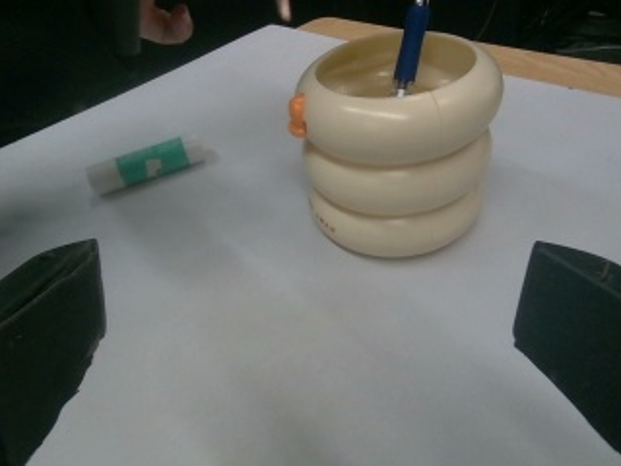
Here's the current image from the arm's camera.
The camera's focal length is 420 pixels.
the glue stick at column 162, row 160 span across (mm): 25
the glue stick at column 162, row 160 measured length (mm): 95
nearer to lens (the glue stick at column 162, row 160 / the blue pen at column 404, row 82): blue pen
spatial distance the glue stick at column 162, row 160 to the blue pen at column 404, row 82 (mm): 202
